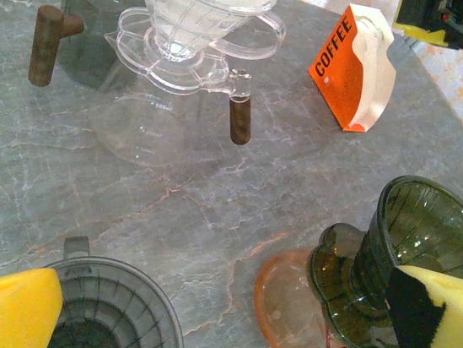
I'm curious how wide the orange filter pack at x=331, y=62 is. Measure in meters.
0.123
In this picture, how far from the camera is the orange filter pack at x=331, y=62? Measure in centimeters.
50.4
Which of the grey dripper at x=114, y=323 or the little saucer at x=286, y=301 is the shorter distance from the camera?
grey dripper
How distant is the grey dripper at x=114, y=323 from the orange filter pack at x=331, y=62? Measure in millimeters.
457
